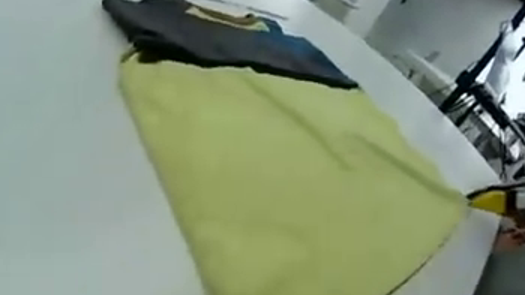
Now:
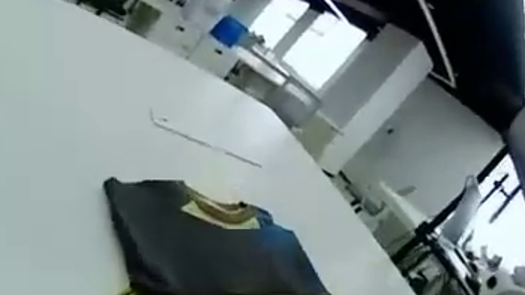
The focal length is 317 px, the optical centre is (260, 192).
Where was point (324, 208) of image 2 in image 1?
[364, 57]
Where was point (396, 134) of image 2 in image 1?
[411, 3]
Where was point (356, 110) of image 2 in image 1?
out of view
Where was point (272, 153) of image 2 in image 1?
[295, 11]
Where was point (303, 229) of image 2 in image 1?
[351, 71]
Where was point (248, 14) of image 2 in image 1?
out of view
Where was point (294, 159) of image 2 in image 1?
[319, 17]
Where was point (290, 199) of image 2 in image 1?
[328, 46]
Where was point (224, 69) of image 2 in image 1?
out of view
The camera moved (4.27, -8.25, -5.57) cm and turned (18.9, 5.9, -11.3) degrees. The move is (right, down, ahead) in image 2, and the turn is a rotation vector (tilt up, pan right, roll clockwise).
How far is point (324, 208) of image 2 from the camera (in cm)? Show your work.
Same point in image 1: (364, 57)
Lens distortion: too large to triangulate
Estimated depth: about 85.5 cm
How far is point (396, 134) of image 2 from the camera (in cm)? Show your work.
Same point in image 1: (411, 3)
Lens distortion: too large to triangulate
Estimated depth: about 514.6 cm
